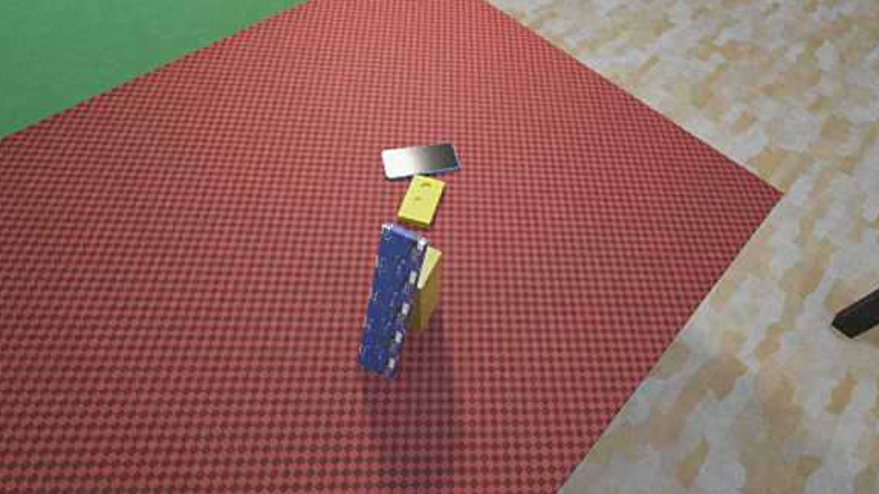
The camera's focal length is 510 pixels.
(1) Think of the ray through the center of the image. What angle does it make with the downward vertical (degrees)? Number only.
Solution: 31
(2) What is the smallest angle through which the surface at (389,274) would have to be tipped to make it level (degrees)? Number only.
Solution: 65
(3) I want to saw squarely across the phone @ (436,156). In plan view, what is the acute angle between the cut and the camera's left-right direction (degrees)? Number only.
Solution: 75
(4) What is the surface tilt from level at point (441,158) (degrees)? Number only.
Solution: 0
